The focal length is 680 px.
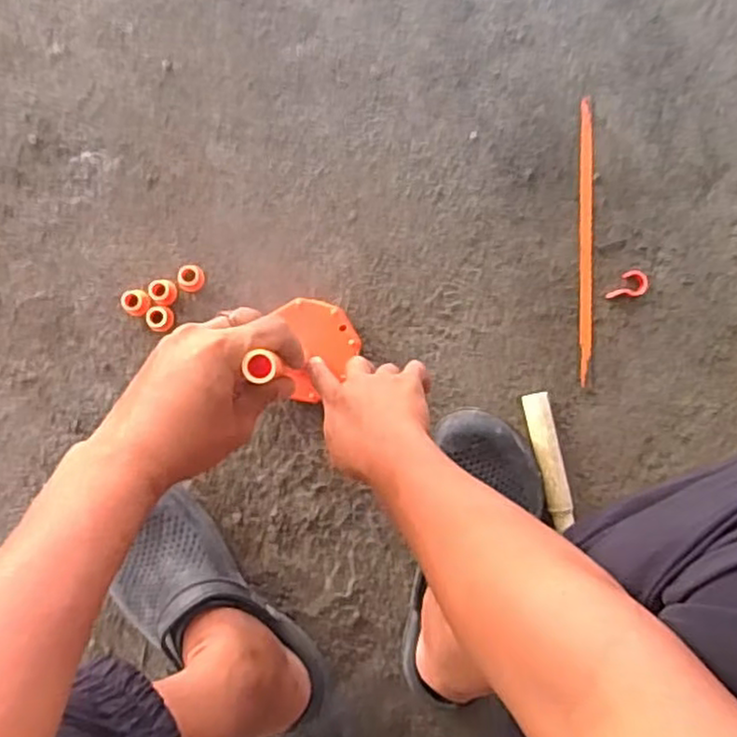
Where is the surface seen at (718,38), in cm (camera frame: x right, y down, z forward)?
(36.8, -34.7, 71.8)

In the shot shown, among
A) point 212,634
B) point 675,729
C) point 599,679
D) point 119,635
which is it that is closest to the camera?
point 675,729

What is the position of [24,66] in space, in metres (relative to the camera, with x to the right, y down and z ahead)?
(-0.364, -0.320, 0.706)

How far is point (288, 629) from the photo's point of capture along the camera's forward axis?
677 millimetres

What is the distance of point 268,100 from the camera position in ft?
2.35

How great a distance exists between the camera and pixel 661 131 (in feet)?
2.37

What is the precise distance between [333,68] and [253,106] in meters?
0.09

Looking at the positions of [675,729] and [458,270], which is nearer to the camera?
[675,729]

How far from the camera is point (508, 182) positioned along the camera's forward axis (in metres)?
0.72

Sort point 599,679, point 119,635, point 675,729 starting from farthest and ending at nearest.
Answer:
point 119,635
point 599,679
point 675,729

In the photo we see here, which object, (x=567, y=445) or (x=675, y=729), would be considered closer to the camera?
(x=675, y=729)

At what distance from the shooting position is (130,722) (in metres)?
0.48

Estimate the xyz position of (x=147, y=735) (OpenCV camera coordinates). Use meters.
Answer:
(-0.154, 0.255, 0.481)

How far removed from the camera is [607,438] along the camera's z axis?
0.72 metres

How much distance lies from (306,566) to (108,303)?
1.131 ft

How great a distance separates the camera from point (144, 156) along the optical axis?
2.333 feet

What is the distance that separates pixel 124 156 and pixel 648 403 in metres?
0.61

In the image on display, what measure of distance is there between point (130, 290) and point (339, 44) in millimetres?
340

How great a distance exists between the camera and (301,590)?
2.360 ft

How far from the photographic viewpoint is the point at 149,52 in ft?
2.33

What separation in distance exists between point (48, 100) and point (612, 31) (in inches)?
23.70

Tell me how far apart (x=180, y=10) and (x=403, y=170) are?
0.29 m
